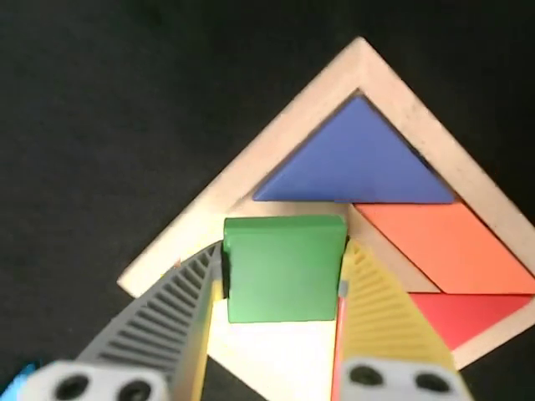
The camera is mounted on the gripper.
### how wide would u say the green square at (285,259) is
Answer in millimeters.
About 34 millimeters, judging by the image.

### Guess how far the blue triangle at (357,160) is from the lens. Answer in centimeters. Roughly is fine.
12 centimeters.

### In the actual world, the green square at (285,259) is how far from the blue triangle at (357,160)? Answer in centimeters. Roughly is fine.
approx 4 centimeters

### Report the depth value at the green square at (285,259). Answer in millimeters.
The depth is 115 millimeters.

